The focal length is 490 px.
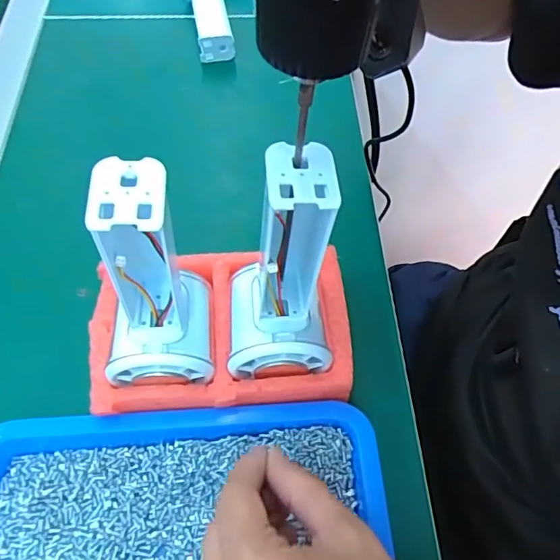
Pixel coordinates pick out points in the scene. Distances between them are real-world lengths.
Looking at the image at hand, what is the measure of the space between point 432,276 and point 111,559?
1.248 feet

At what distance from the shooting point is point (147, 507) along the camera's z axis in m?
0.265

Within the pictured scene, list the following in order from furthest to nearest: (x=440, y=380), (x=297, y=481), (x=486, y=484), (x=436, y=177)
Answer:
1. (x=436, y=177)
2. (x=440, y=380)
3. (x=486, y=484)
4. (x=297, y=481)

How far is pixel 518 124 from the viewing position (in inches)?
25.18

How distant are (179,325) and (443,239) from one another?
582 millimetres

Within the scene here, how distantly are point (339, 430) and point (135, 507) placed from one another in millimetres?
119

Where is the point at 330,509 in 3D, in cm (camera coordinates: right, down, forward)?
(2.0, 9.0, 19.3)

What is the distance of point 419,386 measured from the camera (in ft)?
1.329

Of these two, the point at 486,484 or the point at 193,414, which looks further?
the point at 486,484

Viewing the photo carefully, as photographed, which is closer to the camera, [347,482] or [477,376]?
[347,482]

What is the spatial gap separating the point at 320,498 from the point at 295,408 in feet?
0.258

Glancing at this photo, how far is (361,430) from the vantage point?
0.271 m

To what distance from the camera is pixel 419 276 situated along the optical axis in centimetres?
50.6

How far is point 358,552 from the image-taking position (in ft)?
0.582

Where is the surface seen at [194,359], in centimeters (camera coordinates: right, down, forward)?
(-4.4, 4.1, 25.1)

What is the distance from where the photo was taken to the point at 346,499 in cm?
26.3

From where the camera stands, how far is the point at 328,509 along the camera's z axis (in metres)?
0.194

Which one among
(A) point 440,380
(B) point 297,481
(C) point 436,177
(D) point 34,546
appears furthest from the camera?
(C) point 436,177

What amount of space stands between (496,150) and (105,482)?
62.5 centimetres

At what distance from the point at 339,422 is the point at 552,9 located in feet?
0.789

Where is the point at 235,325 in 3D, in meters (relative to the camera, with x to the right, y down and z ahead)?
(-0.025, 0.025, 0.273)

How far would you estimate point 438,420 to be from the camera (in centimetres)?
38.0
